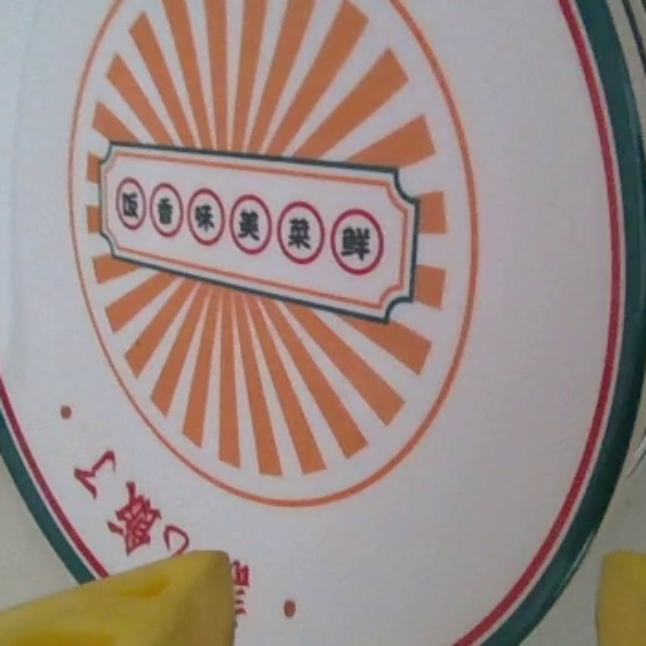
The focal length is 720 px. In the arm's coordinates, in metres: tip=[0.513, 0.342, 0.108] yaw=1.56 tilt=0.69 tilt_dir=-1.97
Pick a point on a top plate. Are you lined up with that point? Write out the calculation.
Top plate: at (281, 250)
Where the gripper would land if it went straight down: (526, 506)
Error right in the picture ≈ -0.054 m
Error up in the picture ≈ 0.037 m
Picture right, in the arm's axes = (cos(yaw), sin(yaw)) = (cos(1.56), sin(1.56)) = (0.011, 1.000)
Picture up, in the arm's axes = (-sin(yaw), cos(yaw)) = (-1.000, 0.011)
Move = error right * picture right + error up * picture up = -0.054 * (0.011, 1.000) + 0.037 * (-1.000, 0.011) = (-0.038, -0.054) m
New position = tip + move = (0.513, 0.342) + (-0.038, -0.054) = (0.475, 0.288) m
Distance to move = sqrt((-0.038)^2 + (-0.054)^2) = 0.066 m
Lined up (within 0.02 m)? 0.066 >= 0.02, so no
